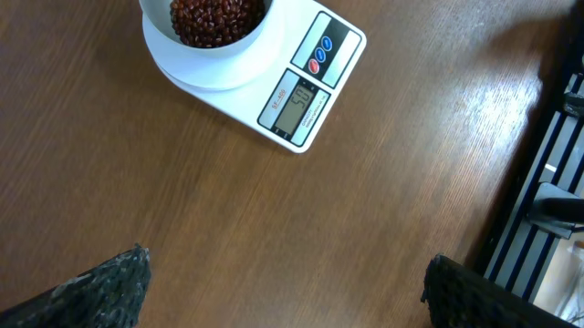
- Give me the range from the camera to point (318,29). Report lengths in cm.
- 31.9 centimeters
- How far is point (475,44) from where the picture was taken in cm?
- 34.5 centimeters
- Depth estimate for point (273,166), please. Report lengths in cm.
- 33.2 centimeters
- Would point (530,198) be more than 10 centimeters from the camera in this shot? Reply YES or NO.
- YES
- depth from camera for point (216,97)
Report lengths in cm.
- 30.8 centimeters
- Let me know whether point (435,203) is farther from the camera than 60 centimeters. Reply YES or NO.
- NO
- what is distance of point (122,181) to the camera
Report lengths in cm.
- 32.8 centimeters
